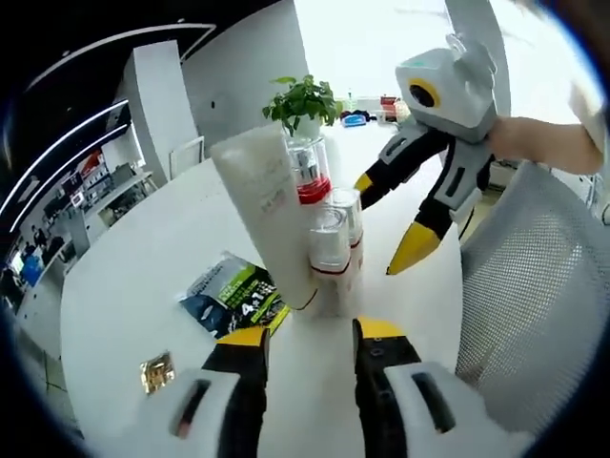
What's the depth of point (x=415, y=132) in this frame?
A. 72.5 cm
B. 15.8 cm
C. 33.9 cm
Answer: B
Estimate depth: point (x=165, y=372).
A. 29.8 cm
B. 14.9 cm
C. 7.5 cm
Answer: B
Give me the difference in range between point (x=154, y=171) and point (x=348, y=123), the first being farther.
A. 153.3 cm
B. 102.5 cm
Answer: B
